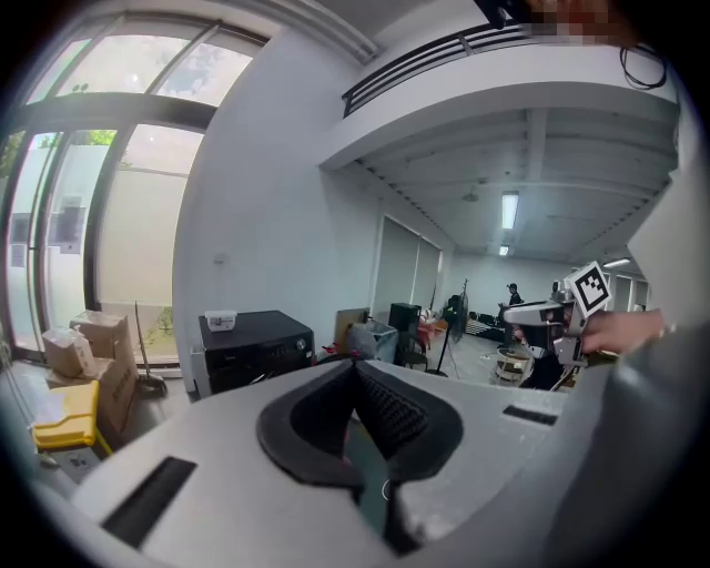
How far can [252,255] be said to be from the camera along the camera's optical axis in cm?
137.7

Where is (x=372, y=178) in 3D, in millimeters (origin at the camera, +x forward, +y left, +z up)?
(2175, -278, 1474)

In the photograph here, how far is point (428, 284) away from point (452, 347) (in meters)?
1.96

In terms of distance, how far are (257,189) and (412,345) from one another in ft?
10.13

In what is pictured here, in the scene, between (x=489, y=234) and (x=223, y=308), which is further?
(x=489, y=234)

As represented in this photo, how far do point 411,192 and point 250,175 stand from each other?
7.857 feet

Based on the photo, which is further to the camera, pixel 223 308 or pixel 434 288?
pixel 434 288

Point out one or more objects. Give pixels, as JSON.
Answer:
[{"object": "tall windows", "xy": [101, 168]}]

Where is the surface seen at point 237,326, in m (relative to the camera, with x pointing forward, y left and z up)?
(0.862, 0.680, -0.274)

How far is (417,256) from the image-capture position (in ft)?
13.13

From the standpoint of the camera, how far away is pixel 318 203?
1779mm

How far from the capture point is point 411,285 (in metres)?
3.92

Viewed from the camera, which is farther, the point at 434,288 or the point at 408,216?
the point at 434,288

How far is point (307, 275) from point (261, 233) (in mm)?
656

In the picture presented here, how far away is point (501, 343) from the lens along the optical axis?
390.4 centimetres

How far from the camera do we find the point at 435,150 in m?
1.46

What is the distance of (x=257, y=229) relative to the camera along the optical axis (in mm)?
1375

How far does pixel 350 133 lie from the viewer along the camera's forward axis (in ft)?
4.22
